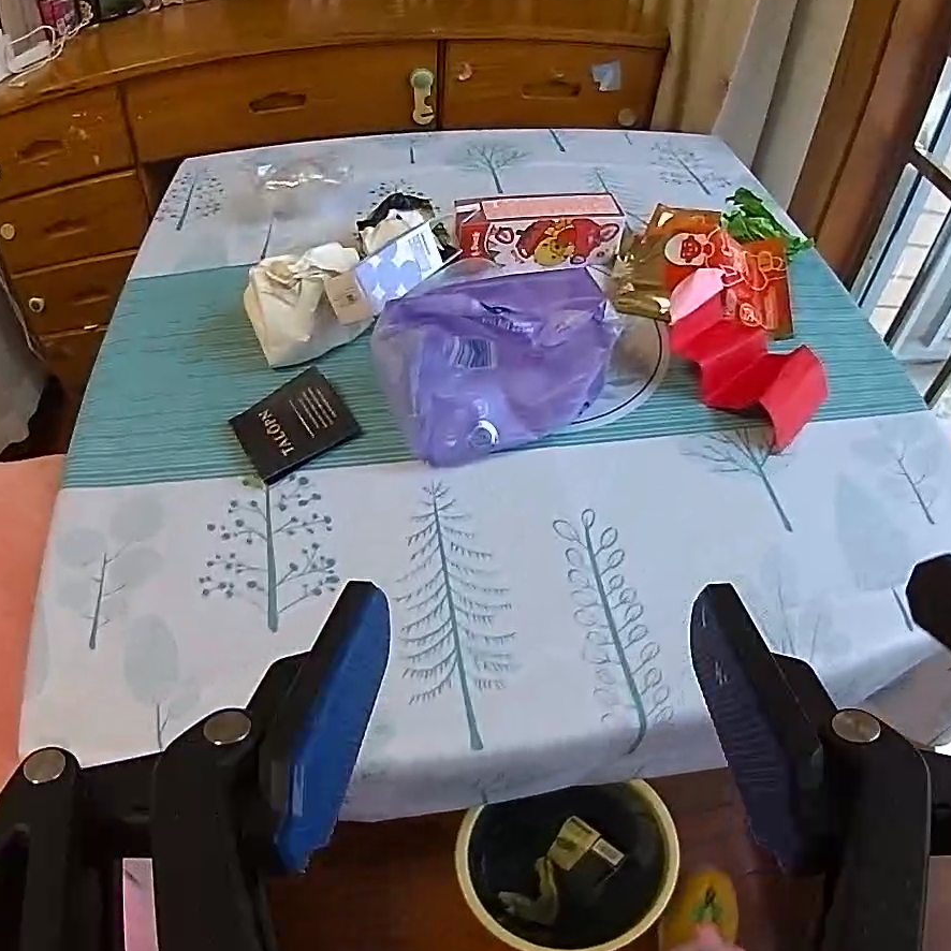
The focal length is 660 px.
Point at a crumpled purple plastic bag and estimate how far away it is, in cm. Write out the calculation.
Position in the image: (500, 361)
Endpoints: (390, 406), (607, 297)
Span in pixels = sqrt((607 - 390)^2 + (406 - 297)^2) = 243 px
Physical span ≈ 14.5 cm
Distance = focal length * physical span / span in pixels = 660 * 14.5 / 243 = 39.4 cm
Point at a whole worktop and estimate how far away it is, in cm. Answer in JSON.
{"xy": [250, 593], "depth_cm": 34.7}
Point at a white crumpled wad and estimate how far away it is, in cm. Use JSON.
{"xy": [292, 306], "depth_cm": 43.1}
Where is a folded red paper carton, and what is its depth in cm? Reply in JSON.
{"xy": [745, 366], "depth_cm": 47.0}
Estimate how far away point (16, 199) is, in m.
0.82
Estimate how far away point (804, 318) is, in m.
0.55
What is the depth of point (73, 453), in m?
0.39
